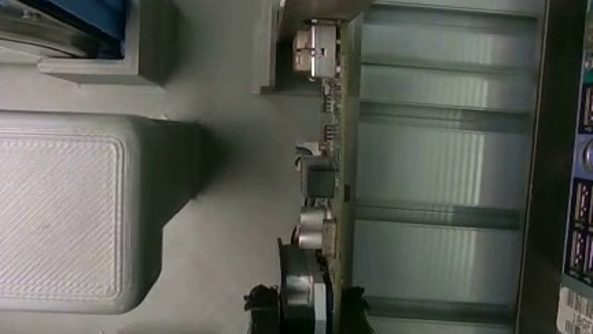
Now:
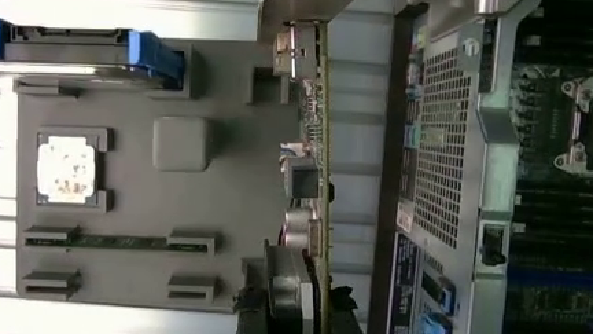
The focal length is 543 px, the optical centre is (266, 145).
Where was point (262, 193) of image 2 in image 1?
hidden
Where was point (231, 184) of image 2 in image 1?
[228, 249]
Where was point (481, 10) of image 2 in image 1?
out of view
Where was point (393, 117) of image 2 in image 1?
[551, 118]
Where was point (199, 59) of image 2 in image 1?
[167, 4]
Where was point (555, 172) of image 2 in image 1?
out of view
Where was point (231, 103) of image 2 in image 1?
[230, 89]
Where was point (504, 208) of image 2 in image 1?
out of view
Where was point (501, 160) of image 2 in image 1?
out of view
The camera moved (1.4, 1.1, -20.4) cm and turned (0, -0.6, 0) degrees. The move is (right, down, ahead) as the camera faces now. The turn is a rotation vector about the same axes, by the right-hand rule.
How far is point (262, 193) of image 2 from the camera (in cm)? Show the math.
In image 1: hidden, so can't triangulate
Depth by eye ≈ 42.1 cm
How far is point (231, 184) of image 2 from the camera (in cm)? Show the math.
In image 1: (228, 249)
Lens distortion: small
With the camera's turn undone = (228, 249) rotated by (0, 0.6, 0) degrees = (234, 249)
Disparity in y = 249 - 184 = 65 px
Pixels from centre = 249 - 145 = 104 px
Depth = (focal length × move down - pixels from centre × move ahead) / disparity = (543 × 1.1 - 104 × (-20.4)) / 65 = (597.3 - (-2121.6)) / 65 = 2718.9 / 65 = 41.8 cm
